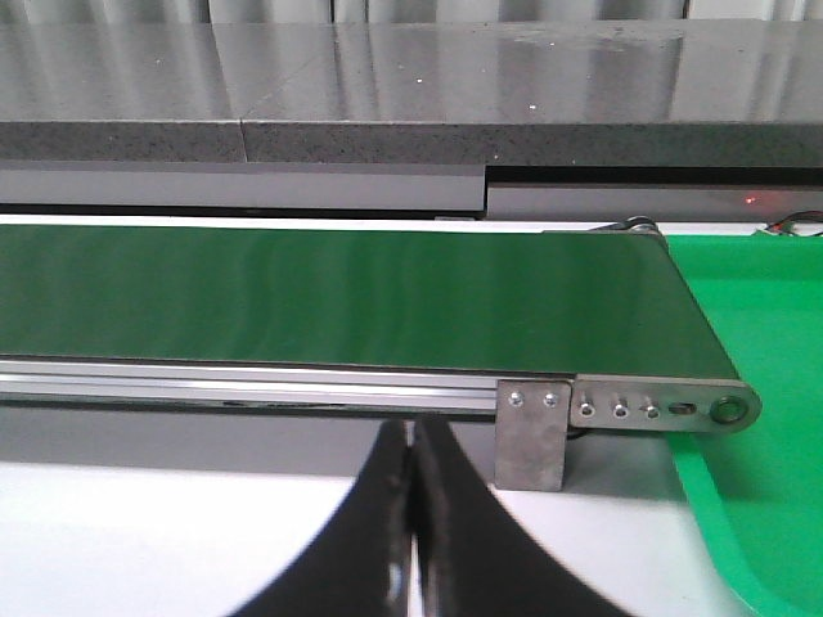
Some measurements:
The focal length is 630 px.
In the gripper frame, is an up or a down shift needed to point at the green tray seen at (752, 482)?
down

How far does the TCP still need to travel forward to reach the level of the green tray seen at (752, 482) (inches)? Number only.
6.7

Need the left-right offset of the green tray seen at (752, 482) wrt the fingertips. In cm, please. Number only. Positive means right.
16.9

